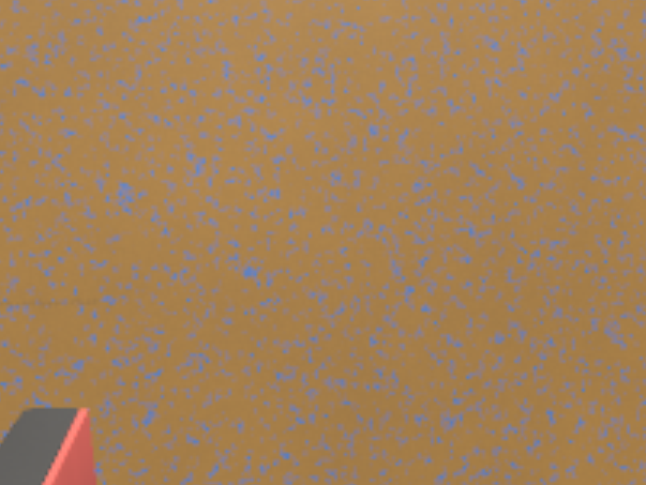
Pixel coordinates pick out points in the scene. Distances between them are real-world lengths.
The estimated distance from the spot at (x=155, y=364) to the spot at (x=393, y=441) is 38 millimeters.
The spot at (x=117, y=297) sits 215 millimeters from the camera.
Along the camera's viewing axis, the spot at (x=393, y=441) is 216 millimeters out.
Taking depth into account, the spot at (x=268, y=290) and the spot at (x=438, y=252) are 28 millimeters apart.
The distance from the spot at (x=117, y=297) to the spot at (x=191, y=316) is 12 millimeters.
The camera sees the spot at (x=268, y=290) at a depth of 219 millimeters.
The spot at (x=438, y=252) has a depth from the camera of 224 millimeters.
